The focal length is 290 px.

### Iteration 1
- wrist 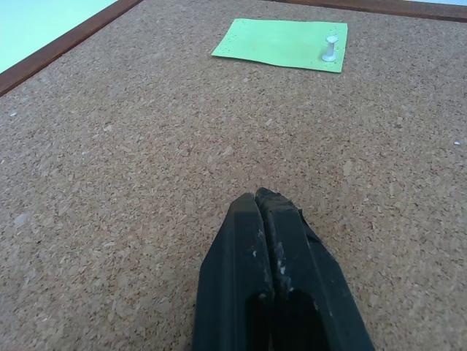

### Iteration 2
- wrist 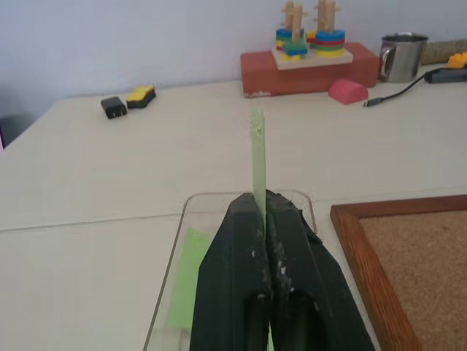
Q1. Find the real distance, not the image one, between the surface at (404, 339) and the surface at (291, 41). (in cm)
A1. 48.5

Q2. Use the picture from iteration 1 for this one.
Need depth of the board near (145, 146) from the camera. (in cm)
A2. 12.9

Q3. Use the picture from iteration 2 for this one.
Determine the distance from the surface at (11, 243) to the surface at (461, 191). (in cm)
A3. 47.7

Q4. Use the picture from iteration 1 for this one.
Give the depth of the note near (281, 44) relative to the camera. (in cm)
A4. 17.3

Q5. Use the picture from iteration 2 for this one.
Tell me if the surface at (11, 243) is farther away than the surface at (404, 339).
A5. yes

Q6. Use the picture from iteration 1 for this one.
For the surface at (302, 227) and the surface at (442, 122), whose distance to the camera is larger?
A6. surface at (442, 122)

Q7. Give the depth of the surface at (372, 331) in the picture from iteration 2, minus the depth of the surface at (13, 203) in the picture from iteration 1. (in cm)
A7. 6.9

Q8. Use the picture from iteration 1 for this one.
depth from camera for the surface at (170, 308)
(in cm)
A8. 8.7

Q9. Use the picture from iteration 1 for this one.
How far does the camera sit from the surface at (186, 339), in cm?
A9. 8.1

